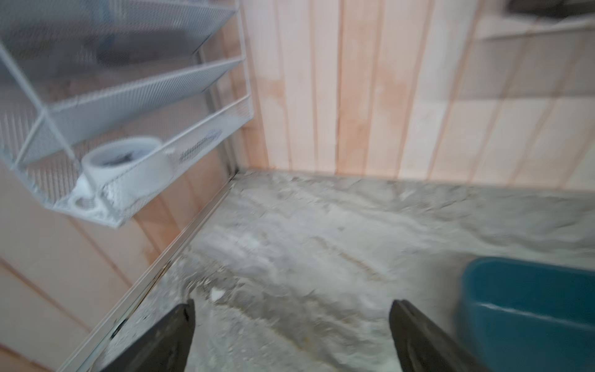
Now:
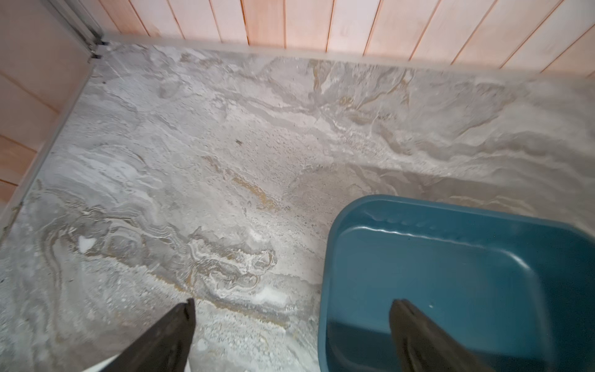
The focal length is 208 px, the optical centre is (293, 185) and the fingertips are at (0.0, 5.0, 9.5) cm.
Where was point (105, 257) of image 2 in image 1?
[230, 307]
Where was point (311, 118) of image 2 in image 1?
[397, 215]
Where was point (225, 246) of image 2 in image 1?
[340, 310]
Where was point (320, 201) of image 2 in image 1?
[426, 278]
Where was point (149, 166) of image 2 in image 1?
[270, 241]
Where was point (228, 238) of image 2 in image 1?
[342, 303]
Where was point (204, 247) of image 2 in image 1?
[319, 308]
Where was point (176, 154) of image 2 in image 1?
[291, 234]
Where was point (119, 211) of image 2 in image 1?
[245, 271]
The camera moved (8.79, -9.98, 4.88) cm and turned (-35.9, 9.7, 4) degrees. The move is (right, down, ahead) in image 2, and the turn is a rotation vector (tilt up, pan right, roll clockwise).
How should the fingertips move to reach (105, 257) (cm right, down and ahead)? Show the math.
Match in image 1: (230, 307)
Lens distortion: small
Corrected for the turn = (230, 307) rotated by (35.9, -9.7, -4) degrees = (204, 172)
Disparity in x = 204 - 105 = 99 px
Pixels from centre = 204 - 293 = -89 px
Depth = (focal length · move right - pixels from centre · move ahead) / disparity = (208 · 8.79 - (-89) · 4.88) / 99 = (1828.32 - (-434.32)) / 99 = 2262.64 / 99 = 22.9 cm
Right of the camera ≈ -20.8 cm
Down from the camera ≈ 7.4 cm
Offset = (right, down, depth) - fingertips = (-20.8, 7.4, 22.9) - (0.0, 5.0, 9.5) = (-20.8, 2.4, 13.4) cm
Would closing now pinch that exact spot? no
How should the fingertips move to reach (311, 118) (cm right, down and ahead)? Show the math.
Match in image 1: (397, 215)
Lens distortion: small
Corrected for the turn = (397, 215) rotated by (35.9, -9.7, -4) degrees = (362, 71)
Disparity in x = 362 - 311 = 51 px
Pixels from centre = 362 - 293 = 69 px
Depth = (focal length · move right - pixels from centre · move ahead) / disparity = (208 · 8.79 - 69 · 4.88) / 51 = (1828.32 - 336.72) / 51 = 1491.6 / 51 = 29.2 cm
Right of the camera ≈ 2.4 cm
Down from the camera ≈ -8.9 cm
Offset = (right, down, depth) - fingertips = (2.4, -8.9, 29.2) - (0.0, 5.0, 9.5) = (2.4, -13.9, 19.7) cm
Would closing now pinch that exact spot? no
